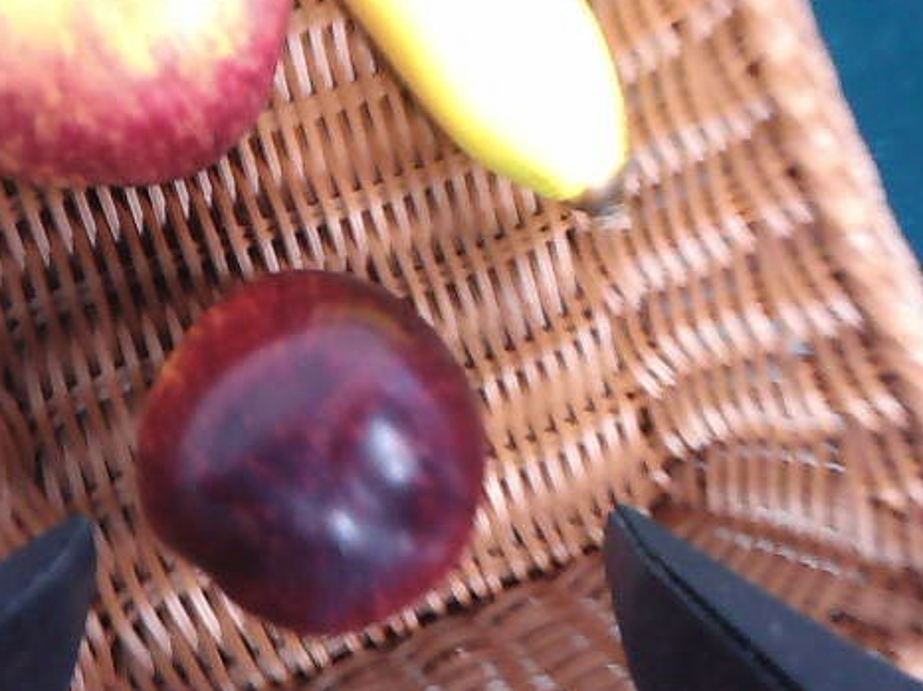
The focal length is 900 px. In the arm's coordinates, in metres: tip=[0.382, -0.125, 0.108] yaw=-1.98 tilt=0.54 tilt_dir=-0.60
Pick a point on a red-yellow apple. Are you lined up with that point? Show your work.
Red-yellow apple: pixel (82, 0)
Spot straight below the gripper: (349, 529)
Gap right in the picture ≈ -0.041 m
Gap up in the picture ≈ 0.077 m
Picture right, in the arm's axes = (cos(yaw), sin(yaw)) = (cos(-1.98), sin(-1.98)) = (-0.398, -0.917)
Picture up, in the arm's axes = (-sin(yaw), cos(yaw)) = (0.917, -0.398)
Move = gap right · picture right + gap up · picture up = -0.041 · (-0.398, -0.917) + 0.077 · (0.917, -0.398) = (0.087, 0.007) m
Goal = tip + move = (0.382, -0.125) + (0.087, 0.007) = (0.469, -0.118) m
Length of the move = √(0.087² + 0.007²) = 0.087 m
Lined up (within 0.02 m)? 0.087 ≥ 0.02, so no
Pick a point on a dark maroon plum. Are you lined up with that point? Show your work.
Dark maroon plum: pixel (313, 438)
Spot straight below the gripper: (349, 529)
Gap right in the picture ≈ -0.006 m
Gap up in the picture ≈ 0.014 m
Picture right, in the arm's axes = (cos(yaw), sin(yaw)) = (cos(-1.98), sin(-1.98)) = (-0.398, -0.917)
Picture up, in the arm's axes = (-sin(yaw), cos(yaw)) = (0.917, -0.398)
Move = gap right · picture right + gap up · picture up = -0.006 · (-0.398, -0.917) + 0.014 · (0.917, -0.398) = (0.015, 0.000) m
Goal = tip + move = (0.382, -0.125) + (0.015, 0.000) = (0.397, -0.125) m
Length of the move = √(0.015² + 0.000²) = 0.015 m
Lined up (within 0.02 m)? 0.015 < 0.02, so yes
